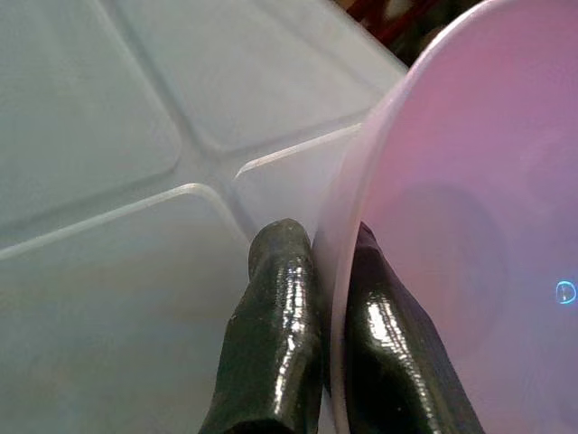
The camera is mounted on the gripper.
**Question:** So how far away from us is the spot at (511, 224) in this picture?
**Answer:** 14.6 centimetres

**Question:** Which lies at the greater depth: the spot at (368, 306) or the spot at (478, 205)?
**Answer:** the spot at (478, 205)

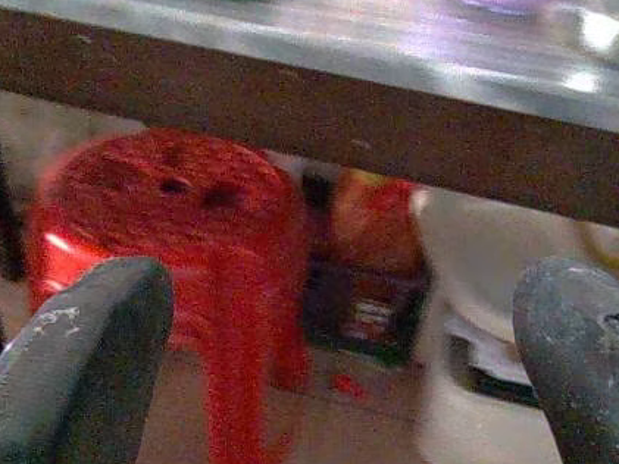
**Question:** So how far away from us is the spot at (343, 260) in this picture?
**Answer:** 102.9 centimetres

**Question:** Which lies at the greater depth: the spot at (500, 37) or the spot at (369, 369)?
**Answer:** the spot at (369, 369)

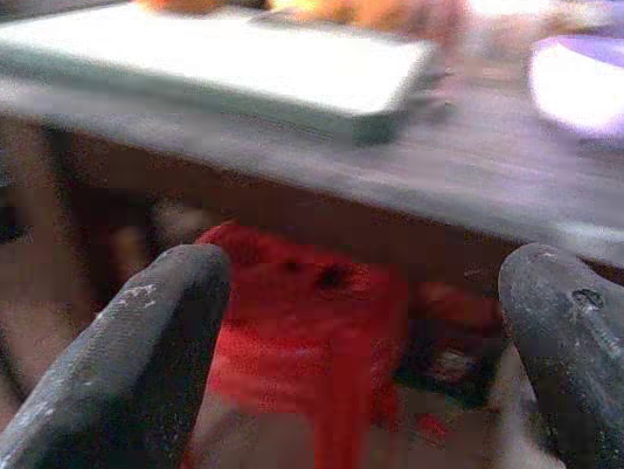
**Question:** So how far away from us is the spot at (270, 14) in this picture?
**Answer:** 55.2 centimetres

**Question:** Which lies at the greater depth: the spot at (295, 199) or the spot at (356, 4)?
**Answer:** the spot at (356, 4)

